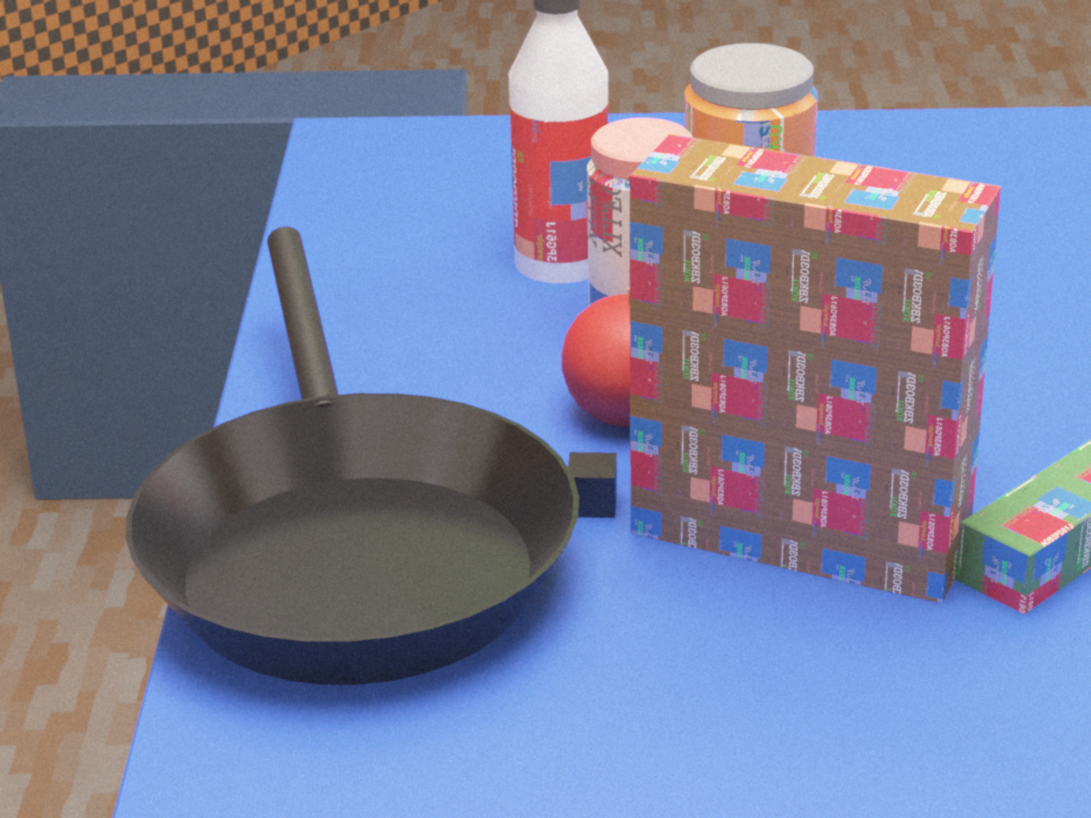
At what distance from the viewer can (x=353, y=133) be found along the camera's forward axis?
176.1cm

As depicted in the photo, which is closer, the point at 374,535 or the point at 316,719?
the point at 316,719

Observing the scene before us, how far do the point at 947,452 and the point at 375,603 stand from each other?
0.308 m

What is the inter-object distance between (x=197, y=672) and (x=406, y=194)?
1.861 ft

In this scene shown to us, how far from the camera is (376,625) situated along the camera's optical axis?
3.967ft

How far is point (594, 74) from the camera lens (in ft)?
4.865

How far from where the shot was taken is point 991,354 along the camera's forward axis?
144.8 cm

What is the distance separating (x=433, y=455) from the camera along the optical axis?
132.6cm

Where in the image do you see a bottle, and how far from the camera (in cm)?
(554, 142), 149.1 cm

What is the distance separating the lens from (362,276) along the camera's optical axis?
5.110 ft

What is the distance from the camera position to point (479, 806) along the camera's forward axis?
1091mm

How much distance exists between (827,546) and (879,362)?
0.120 m

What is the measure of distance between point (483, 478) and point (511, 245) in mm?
321

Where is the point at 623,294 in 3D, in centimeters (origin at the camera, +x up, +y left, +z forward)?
(6.7, -4.6, 137.1)

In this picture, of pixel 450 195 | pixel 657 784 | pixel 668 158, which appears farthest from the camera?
pixel 450 195

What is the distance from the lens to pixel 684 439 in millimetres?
1238

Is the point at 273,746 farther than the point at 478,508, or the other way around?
the point at 478,508

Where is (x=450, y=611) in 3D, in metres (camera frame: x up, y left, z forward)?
(-0.106, 0.050, 1.219)

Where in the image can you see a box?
(807, 360)
